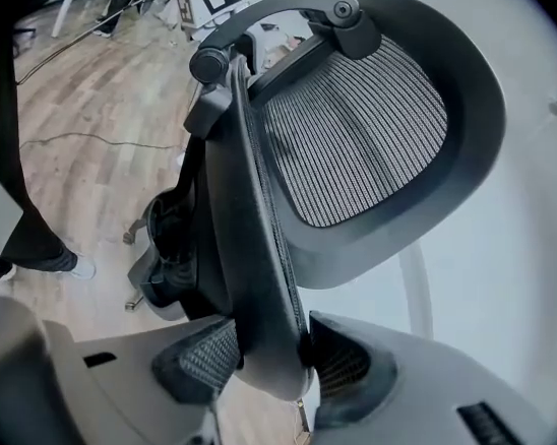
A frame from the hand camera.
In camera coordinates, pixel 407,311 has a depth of 87 centimeters.
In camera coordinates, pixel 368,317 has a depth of 96 centimeters.
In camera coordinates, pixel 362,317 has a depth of 97 centimeters.
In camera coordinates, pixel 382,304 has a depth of 95 centimeters.
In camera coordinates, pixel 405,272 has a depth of 92 centimeters.
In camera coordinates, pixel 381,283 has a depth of 98 centimeters.
